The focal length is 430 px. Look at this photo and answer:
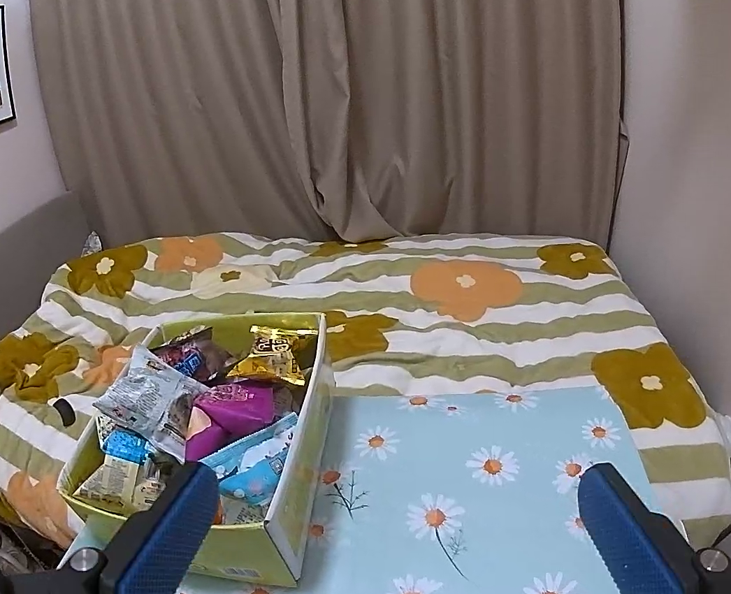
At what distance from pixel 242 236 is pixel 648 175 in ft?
4.699

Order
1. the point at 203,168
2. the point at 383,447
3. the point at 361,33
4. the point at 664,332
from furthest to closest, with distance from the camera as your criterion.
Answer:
the point at 203,168 → the point at 361,33 → the point at 664,332 → the point at 383,447

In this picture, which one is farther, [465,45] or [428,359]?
[465,45]

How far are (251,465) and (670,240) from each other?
124.1cm

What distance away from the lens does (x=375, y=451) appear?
0.494 metres

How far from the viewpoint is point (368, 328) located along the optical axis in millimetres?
1004

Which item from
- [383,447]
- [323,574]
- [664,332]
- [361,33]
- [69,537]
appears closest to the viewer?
[323,574]

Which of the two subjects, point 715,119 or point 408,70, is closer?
point 715,119

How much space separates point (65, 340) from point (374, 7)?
1.377m

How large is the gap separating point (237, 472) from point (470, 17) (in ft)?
4.695

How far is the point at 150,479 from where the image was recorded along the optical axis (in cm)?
35.7

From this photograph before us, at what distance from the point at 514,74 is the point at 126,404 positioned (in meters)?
1.439

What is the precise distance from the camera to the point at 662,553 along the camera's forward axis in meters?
0.061

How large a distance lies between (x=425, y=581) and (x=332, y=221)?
122.9 cm

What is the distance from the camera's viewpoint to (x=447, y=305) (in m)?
1.077

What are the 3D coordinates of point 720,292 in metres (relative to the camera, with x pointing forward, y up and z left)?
(0.778, 0.040, -0.860)

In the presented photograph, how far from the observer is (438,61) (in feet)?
4.142

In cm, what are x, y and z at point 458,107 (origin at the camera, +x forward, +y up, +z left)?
(134.0, 65.4, -30.6)

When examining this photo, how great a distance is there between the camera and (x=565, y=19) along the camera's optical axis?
1110mm

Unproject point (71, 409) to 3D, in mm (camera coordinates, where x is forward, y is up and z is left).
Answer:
(852, -253, 738)

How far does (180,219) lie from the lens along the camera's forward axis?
5.292 feet

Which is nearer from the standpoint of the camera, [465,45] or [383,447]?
[383,447]

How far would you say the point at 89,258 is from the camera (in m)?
1.275
